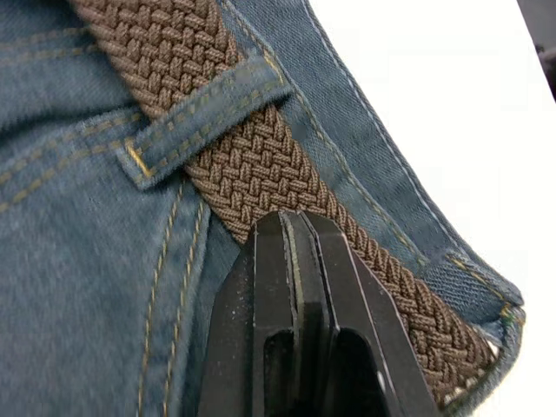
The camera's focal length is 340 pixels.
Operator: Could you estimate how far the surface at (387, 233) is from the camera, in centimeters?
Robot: 11.0
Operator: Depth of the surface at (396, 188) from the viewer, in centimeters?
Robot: 11.4
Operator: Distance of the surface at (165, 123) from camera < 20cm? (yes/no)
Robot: Yes
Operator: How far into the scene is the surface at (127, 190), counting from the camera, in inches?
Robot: 3.5
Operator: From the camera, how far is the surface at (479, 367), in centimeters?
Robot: 8.7
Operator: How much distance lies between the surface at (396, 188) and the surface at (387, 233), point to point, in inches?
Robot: 0.6
